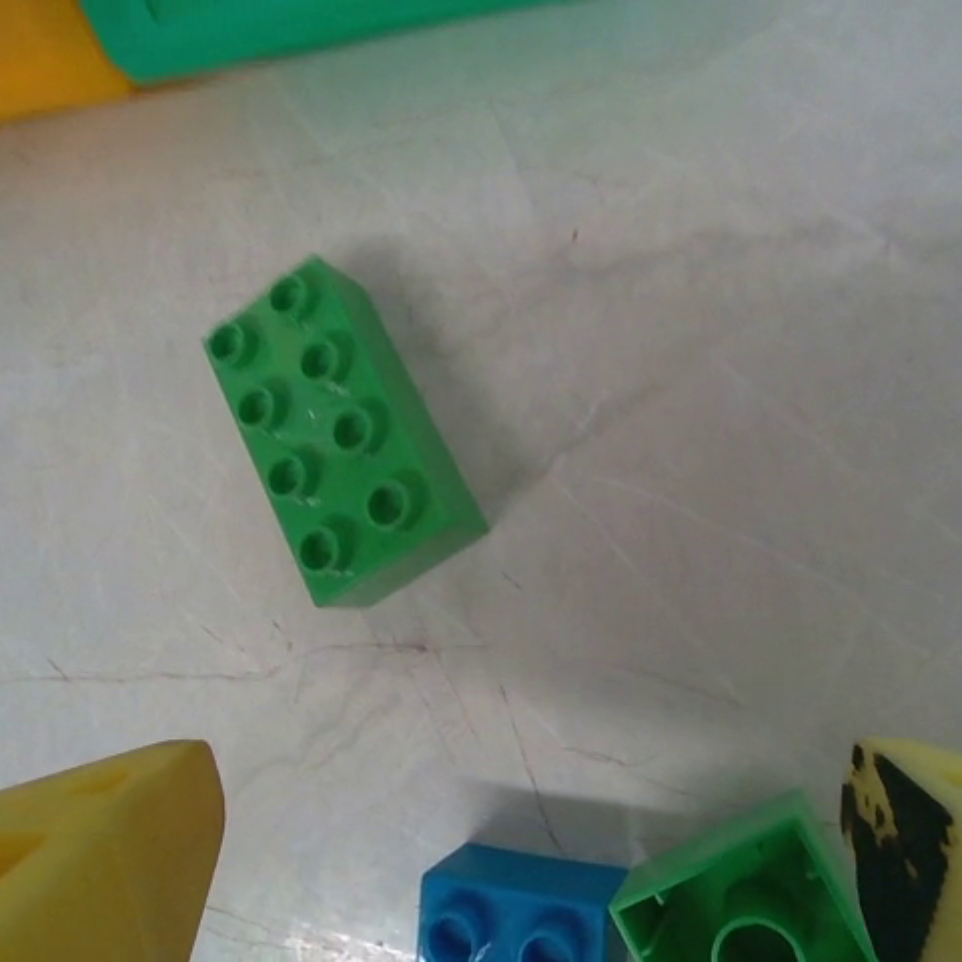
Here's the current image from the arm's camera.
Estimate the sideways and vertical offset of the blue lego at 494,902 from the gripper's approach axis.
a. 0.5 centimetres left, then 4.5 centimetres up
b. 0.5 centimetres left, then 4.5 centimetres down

b.

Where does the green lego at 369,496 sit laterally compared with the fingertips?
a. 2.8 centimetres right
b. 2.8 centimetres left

b.

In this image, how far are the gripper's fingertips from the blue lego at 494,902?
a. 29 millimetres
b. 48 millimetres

b.

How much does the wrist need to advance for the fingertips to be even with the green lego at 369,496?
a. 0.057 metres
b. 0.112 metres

a.

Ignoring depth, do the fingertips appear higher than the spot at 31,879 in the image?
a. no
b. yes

b.

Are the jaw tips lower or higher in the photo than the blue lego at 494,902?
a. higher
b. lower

a.

